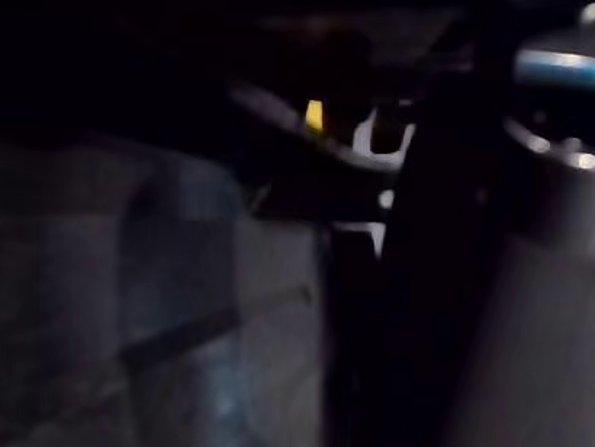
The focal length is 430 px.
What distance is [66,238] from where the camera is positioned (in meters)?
0.055

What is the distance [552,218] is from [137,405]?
5.9 centimetres

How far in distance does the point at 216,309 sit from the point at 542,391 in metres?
0.047

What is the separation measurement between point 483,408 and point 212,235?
0.148 ft

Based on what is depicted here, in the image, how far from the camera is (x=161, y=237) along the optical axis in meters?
0.063

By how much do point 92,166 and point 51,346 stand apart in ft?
0.084

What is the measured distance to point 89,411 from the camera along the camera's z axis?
55 mm

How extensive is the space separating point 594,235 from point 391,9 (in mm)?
33

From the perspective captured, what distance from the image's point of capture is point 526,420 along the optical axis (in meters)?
0.053

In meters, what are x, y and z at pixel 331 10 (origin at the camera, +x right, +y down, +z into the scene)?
(0.004, -0.024, 0.050)

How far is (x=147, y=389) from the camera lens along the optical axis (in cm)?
6.4

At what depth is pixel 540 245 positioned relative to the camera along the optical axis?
0.151 ft

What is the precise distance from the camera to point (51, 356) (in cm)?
5.1

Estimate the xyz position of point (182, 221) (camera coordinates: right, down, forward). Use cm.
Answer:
(-1.7, 0.0, 6.4)

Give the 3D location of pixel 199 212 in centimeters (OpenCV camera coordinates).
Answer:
(-1.5, -0.1, 6.4)

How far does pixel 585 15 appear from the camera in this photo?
54 mm

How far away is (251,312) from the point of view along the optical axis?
7.7 cm
